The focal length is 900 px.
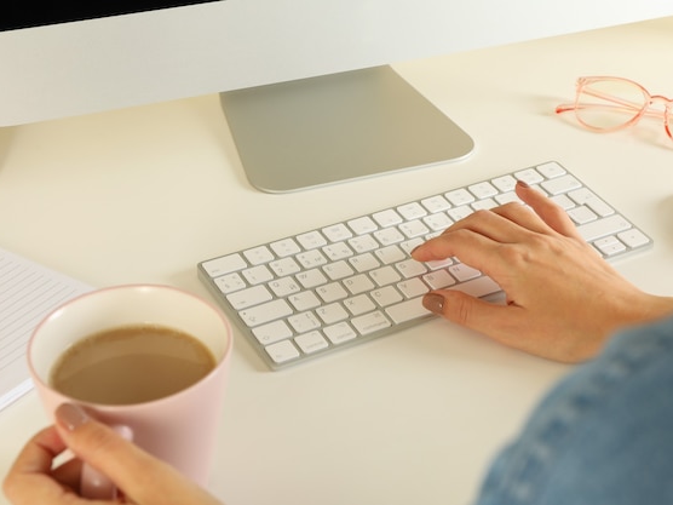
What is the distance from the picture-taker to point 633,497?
229 mm

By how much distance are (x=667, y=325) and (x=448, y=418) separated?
1.12 feet

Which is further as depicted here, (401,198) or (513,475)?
(401,198)

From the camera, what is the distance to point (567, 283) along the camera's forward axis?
2.09 feet

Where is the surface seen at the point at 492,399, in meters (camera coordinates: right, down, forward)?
(0.10, 0.10, 0.59)

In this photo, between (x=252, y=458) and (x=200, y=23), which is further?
(x=200, y=23)

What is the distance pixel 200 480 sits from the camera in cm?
49

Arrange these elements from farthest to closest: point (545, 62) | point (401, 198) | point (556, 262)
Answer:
point (545, 62) → point (401, 198) → point (556, 262)

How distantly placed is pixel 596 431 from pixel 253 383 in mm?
375

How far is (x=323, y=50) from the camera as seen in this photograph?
0.79m

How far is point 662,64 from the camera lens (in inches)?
41.3

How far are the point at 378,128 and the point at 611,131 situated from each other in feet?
0.79

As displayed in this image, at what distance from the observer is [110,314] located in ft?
1.57

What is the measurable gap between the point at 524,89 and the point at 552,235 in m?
0.35

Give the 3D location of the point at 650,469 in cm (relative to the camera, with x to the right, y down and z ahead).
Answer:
(8, 5, 23)

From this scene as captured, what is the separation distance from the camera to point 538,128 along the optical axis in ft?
2.97

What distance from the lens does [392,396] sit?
583 millimetres

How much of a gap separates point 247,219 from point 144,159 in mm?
148

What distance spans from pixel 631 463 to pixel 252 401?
1.22 ft

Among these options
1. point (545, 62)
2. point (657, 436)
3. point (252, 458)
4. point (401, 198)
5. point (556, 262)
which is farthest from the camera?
point (545, 62)

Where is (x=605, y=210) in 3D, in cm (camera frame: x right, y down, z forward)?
(23, -4, 76)

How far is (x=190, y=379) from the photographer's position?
1.50 ft

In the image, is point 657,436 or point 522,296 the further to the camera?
point 522,296
